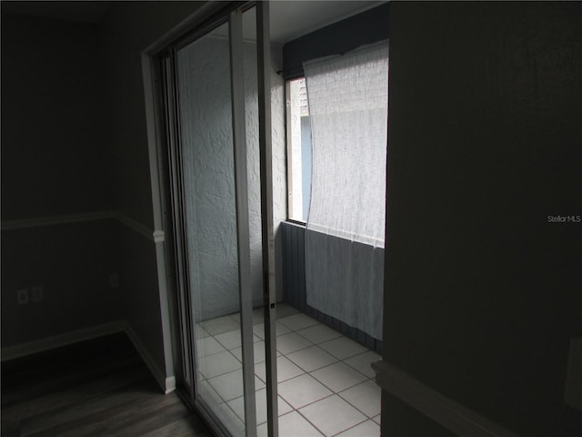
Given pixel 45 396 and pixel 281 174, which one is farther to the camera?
pixel 281 174

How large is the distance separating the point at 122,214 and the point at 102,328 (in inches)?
40.3

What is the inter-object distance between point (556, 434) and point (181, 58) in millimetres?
2083

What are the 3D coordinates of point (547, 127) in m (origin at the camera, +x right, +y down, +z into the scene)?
(0.37, -0.13, 0.59)

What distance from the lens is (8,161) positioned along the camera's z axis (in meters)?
2.95

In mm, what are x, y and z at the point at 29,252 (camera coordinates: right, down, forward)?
(-1975, 258, 3082)

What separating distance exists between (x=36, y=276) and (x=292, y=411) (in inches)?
86.3

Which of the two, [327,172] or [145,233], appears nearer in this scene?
[145,233]

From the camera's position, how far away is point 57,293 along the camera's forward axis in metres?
3.22

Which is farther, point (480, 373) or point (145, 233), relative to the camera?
point (145, 233)

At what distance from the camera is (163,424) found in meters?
2.31

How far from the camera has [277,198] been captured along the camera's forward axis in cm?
390

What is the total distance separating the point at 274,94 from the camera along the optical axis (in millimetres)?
3713

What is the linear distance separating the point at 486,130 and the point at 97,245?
10.8 ft

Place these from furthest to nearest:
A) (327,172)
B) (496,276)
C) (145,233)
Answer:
1. (327,172)
2. (145,233)
3. (496,276)

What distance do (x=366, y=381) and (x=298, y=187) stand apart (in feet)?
6.25

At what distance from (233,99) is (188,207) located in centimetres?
78

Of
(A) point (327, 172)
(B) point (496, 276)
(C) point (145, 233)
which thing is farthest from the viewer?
(A) point (327, 172)

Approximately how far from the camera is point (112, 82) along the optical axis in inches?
117

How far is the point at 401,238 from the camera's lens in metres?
0.85

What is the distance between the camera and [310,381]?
2.76 m

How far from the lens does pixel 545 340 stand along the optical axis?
630 mm

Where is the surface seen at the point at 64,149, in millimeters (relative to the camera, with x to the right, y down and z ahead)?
(-1748, -529, 3143)
